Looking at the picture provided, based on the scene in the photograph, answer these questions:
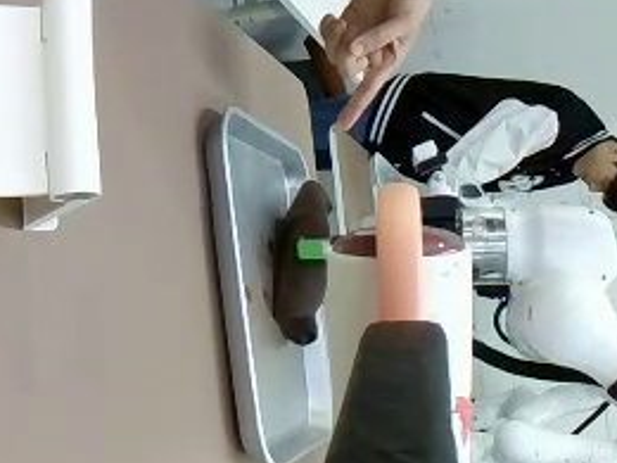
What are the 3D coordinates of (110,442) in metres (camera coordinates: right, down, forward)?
(-0.137, 0.144, 0.571)

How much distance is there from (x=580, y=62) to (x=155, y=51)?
3391 millimetres

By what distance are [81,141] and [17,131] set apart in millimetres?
34

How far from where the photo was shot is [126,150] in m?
0.664

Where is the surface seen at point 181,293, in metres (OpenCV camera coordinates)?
(-0.108, 0.052, 0.727)

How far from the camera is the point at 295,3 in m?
1.286

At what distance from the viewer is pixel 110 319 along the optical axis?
0.598 meters

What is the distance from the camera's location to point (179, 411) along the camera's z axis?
0.685 metres

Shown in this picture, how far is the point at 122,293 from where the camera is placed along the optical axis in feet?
2.045

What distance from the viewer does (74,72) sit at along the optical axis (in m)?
0.422

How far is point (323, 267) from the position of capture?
977mm

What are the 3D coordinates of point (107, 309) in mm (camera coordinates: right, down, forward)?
(-142, 54, 599)

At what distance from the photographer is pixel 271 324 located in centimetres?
94.5

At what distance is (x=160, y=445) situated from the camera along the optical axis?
0.641 m
